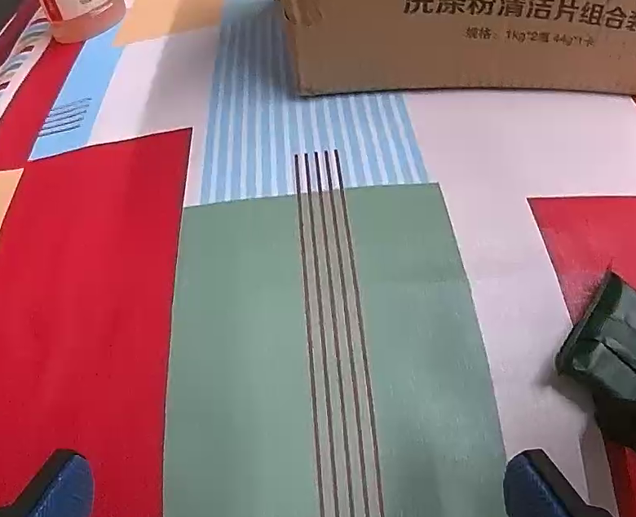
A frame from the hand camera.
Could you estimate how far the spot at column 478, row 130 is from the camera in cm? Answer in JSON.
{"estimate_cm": 23.0}
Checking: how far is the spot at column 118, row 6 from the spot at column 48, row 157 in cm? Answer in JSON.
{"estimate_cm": 16.8}
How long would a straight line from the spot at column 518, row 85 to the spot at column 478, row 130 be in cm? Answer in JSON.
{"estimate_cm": 4.4}
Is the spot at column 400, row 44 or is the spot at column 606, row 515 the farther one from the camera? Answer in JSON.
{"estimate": "spot at column 400, row 44"}
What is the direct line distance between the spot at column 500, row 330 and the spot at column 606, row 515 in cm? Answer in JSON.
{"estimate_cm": 9.5}
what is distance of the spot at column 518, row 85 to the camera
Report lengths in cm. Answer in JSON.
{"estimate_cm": 24.3}
